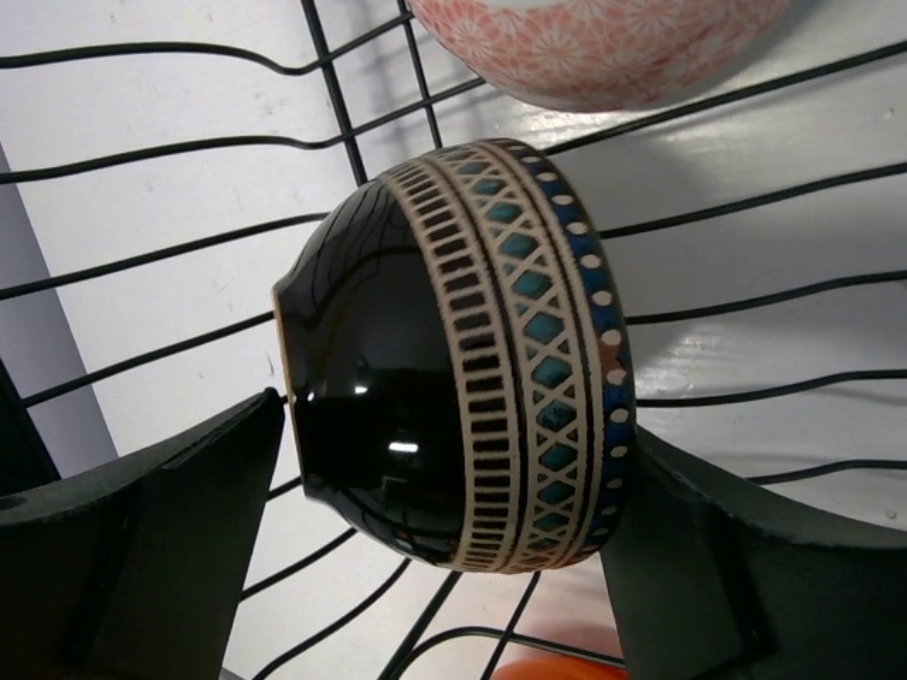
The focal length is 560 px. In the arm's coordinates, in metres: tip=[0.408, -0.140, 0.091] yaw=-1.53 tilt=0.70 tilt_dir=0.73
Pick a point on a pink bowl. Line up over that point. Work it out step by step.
Pink bowl: at (569, 55)
Going straight down, the gripper lands at: (429, 409)
Offset right in the picture ~ 0.027 m
Offset up in the picture ~ 0.086 m
Picture right, in the arm's axes = (cos(yaw), sin(yaw)) = (cos(-1.53), sin(-1.53)) = (0.041, -0.999)
Picture up, in the arm's axes = (-sin(yaw), cos(yaw)) = (0.999, 0.041)
Move = offset right * picture right + offset up * picture up = 0.027 * (0.041, -0.999) + 0.086 * (0.999, 0.041) = (0.087, -0.023) m
New position = tip + move = (0.408, -0.140) + (0.087, -0.023) = (0.495, -0.163) m
Length of the move = sqrt(0.087**2 + (-0.023)**2) = 0.090 m
Lined up before the move (within 0.02 m)? 0.090 >= 0.02, so no
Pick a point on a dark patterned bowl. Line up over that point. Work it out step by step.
Dark patterned bowl: at (455, 333)
Going straight down, the gripper lands at: (429, 409)
Offset right in the picture ~ 0.026 m
Offset up in the picture ~ 0.037 m
Picture right, in the arm's axes = (cos(yaw), sin(yaw)) = (cos(-1.53), sin(-1.53)) = (0.041, -0.999)
Picture up, in the arm's axes = (-sin(yaw), cos(yaw)) = (0.999, 0.041)
Move = offset right * picture right + offset up * picture up = 0.026 * (0.041, -0.999) + 0.037 * (0.999, 0.041) = (0.038, -0.024) m
New position = tip + move = (0.408, -0.140) + (0.038, -0.024) = (0.446, -0.164) m
Length of the move = sqrt(0.038**2 + (-0.024)**2) = 0.045 m
Lined up before the move (within 0.02 m)? 0.045 >= 0.02, so no
